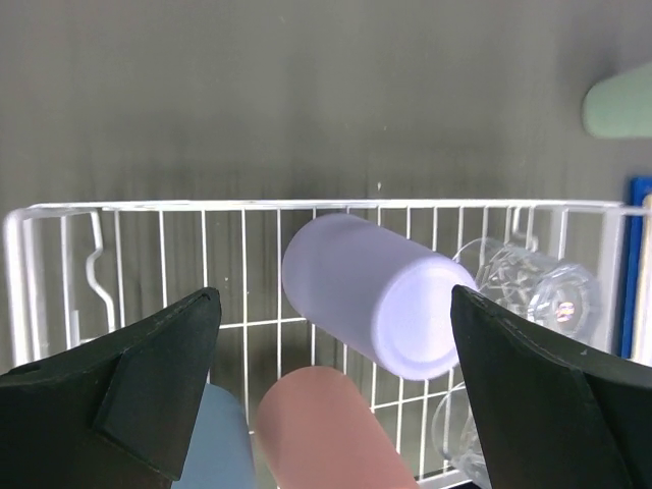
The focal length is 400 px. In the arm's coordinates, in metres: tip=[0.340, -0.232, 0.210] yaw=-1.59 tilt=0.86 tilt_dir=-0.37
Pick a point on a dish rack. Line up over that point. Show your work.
Dish rack: pixel (94, 267)
Going straight down, the gripper lands at: (249, 252)
Error right in the picture ≈ -0.113 m
Error up in the picture ≈ -0.007 m
Picture right, in the arm's axes = (cos(yaw), sin(yaw)) = (cos(-1.59), sin(-1.59)) = (-0.019, -1.000)
Picture up, in the arm's axes = (-sin(yaw), cos(yaw)) = (1.000, -0.019)
Move = error right · picture right + error up · picture up = -0.113 · (-0.019, -1.000) + (-0.007) · (1.000, -0.019) = (-0.005, 0.113) m
Target = tip + move = (0.340, -0.232) + (-0.005, 0.113) = (0.335, -0.119) m
Distance to move = √((-0.005)² + 0.113²) = 0.113 m
Lined up before the move (within 0.02 m)? 0.113 ≥ 0.02, so no
